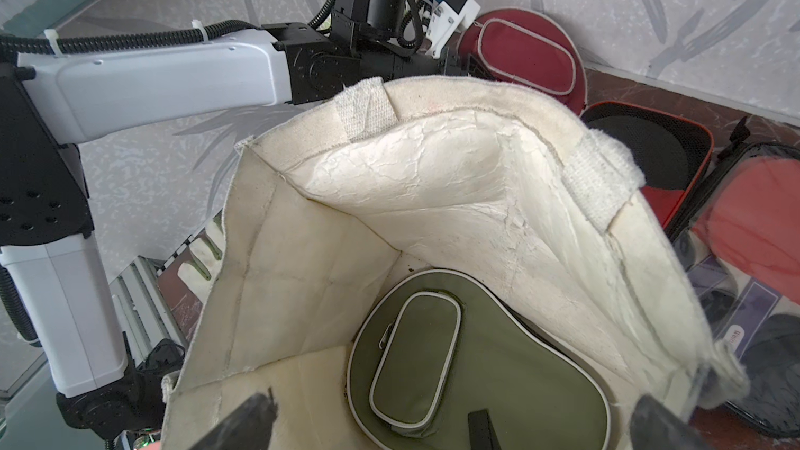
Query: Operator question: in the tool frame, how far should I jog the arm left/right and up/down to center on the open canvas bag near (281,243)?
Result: left by 5.4 inches, down by 2.6 inches
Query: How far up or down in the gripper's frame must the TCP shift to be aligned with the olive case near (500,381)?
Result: down by 9.5 inches
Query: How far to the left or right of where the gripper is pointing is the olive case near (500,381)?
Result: right by 2.2 inches
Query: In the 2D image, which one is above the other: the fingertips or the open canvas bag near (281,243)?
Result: the open canvas bag near (281,243)
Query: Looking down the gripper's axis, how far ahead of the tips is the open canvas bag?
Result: about 7.2 inches
